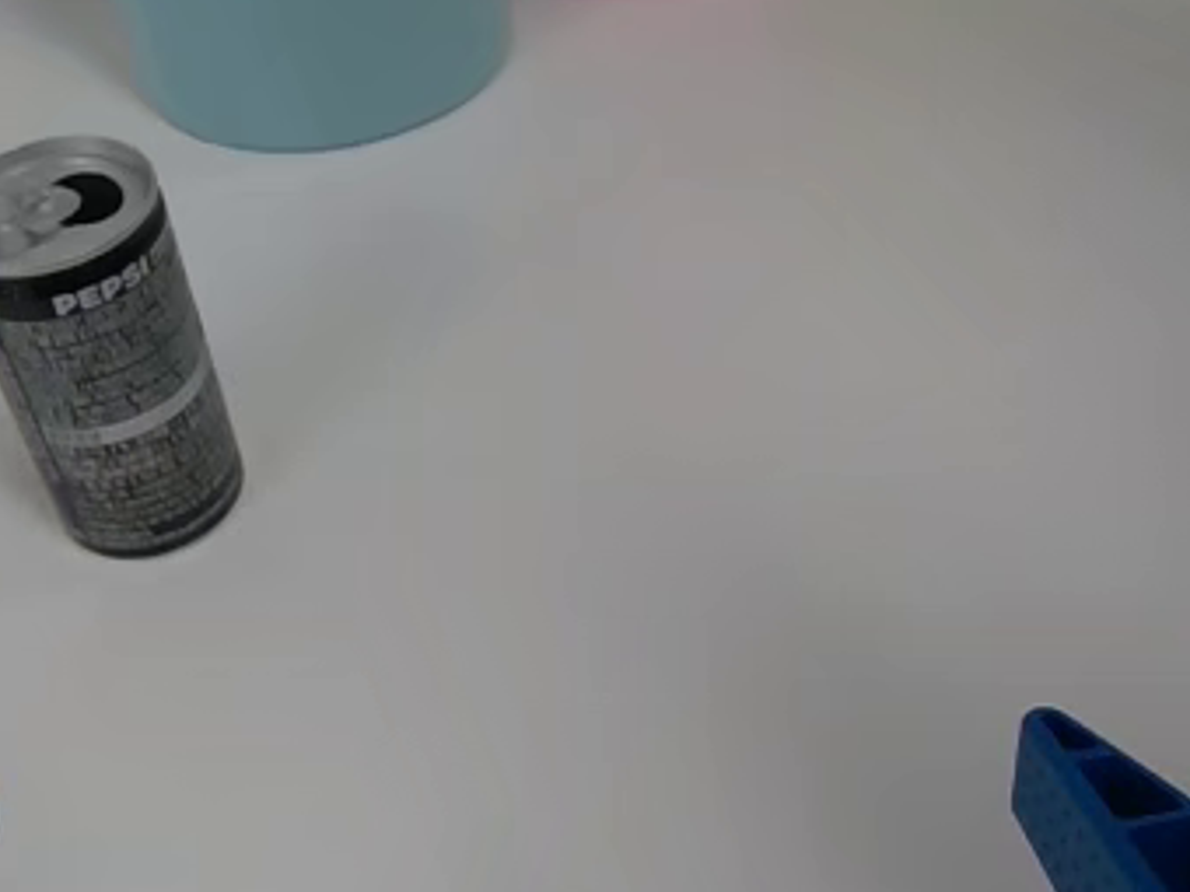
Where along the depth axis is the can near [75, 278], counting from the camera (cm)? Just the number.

30.8

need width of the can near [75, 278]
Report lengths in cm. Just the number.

4.9

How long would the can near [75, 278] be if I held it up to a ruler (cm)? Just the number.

11.0

